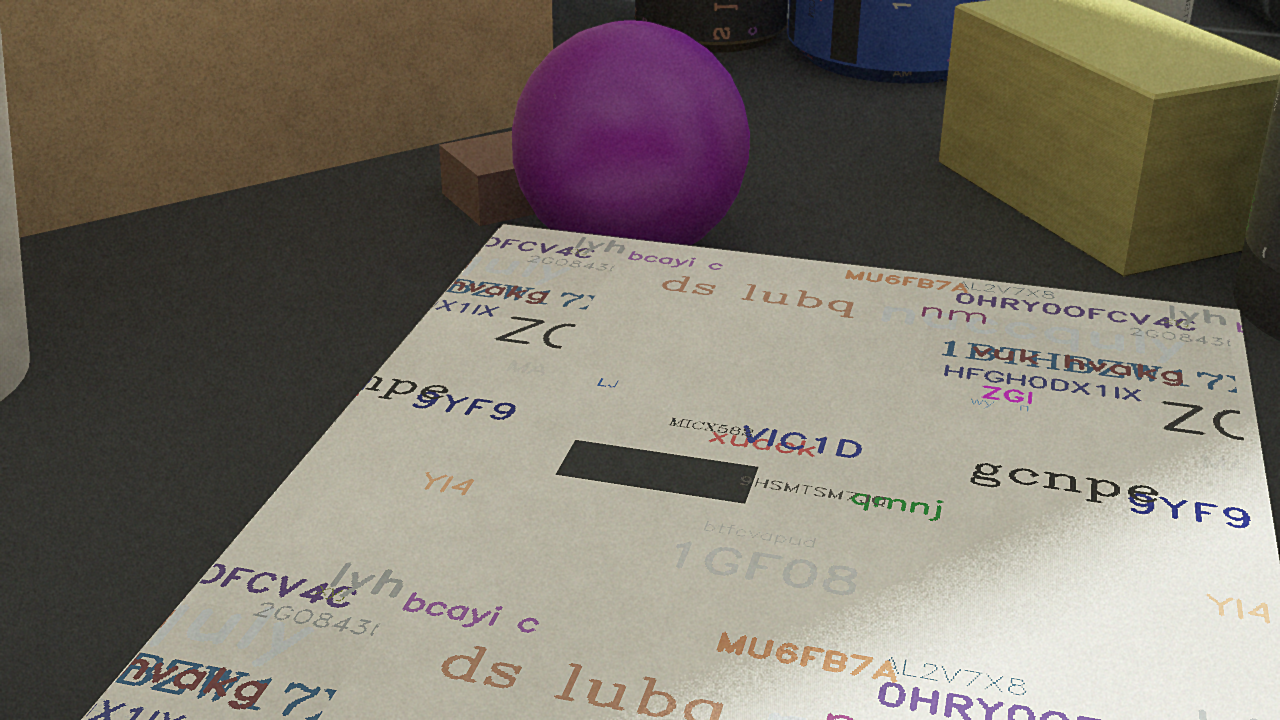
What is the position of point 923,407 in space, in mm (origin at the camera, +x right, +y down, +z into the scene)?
(51, 9, 276)

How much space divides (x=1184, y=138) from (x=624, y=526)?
0.188 metres

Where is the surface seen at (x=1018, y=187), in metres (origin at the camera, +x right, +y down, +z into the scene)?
(0.098, -0.045, 0.400)

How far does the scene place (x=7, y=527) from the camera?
0.909ft

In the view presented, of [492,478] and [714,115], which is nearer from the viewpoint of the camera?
[492,478]

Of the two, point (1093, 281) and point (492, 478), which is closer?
point (492, 478)

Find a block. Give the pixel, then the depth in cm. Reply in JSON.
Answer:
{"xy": [1109, 126], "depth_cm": 36.3}

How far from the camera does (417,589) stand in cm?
22.9

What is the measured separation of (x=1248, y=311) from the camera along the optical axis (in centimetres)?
35.0

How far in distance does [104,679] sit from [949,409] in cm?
14.9

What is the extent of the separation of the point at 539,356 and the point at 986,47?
17.5 centimetres

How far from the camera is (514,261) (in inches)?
12.93

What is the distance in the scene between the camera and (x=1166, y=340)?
0.980 feet

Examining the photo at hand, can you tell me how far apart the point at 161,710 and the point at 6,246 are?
5.44 inches

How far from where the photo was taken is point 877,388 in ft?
0.924

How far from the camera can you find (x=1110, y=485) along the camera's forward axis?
254 millimetres

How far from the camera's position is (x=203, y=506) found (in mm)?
283

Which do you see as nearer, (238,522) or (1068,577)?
(1068,577)
